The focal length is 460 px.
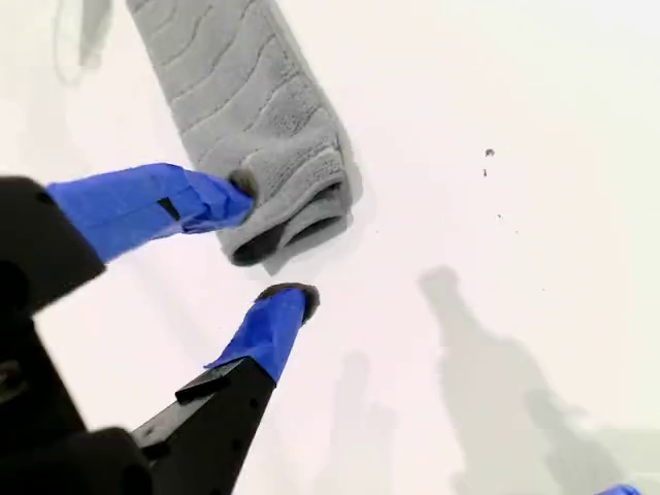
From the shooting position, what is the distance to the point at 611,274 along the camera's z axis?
0.18 m

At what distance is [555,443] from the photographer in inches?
7.59

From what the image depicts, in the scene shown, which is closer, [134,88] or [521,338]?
[521,338]

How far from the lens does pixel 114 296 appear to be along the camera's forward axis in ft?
1.25

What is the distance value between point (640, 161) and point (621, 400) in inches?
3.55

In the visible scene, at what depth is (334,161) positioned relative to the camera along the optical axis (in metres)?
0.22

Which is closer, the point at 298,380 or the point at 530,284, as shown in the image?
the point at 530,284

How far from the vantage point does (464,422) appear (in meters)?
0.21

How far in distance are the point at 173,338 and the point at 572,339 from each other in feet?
0.85

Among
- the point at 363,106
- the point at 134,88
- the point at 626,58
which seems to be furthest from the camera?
the point at 134,88

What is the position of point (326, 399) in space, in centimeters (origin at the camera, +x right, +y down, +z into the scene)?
(-0.4, 8.5, 26.0)

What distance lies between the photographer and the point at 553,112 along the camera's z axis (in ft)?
0.60

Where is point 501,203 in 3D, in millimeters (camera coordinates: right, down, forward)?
(71, -18, 198)

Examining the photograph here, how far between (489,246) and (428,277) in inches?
1.28

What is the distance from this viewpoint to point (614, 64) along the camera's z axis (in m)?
0.17

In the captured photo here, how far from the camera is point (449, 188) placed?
0.686 feet

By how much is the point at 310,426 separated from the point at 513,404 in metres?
0.12

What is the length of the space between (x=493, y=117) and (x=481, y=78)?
17mm

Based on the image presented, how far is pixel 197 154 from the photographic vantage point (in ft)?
0.92

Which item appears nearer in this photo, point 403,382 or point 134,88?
point 403,382

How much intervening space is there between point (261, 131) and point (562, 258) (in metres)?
0.16

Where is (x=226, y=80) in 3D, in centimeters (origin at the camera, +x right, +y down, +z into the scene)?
(-6.2, -9.6, 27.0)

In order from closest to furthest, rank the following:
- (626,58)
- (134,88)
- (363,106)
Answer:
(626,58)
(363,106)
(134,88)
